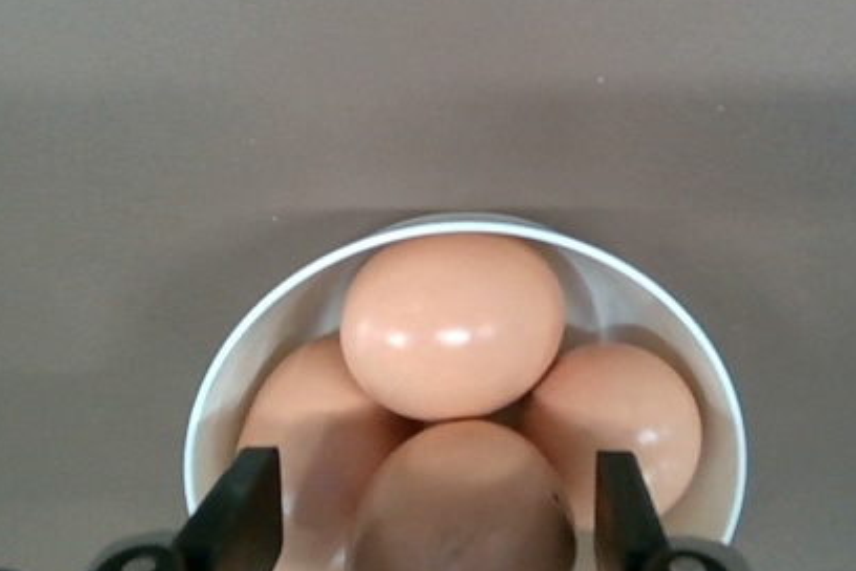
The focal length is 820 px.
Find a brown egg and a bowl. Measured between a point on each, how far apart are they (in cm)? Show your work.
Brown egg: at (460, 565), depth ≈ 13.6 cm
Bowl: at (613, 303), depth ≈ 18.7 cm
Offset across the image ≈ 5.0 cm
Depth offset = 18.7 - 13.6 = 5.1 cm
Distance = sqrt(offset across the image^2 + depth offset^2) = sqrt(5.0^2 + 5.1^2) = 7.1 cm
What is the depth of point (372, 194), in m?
0.20
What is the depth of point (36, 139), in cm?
19.3
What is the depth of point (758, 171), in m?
0.20
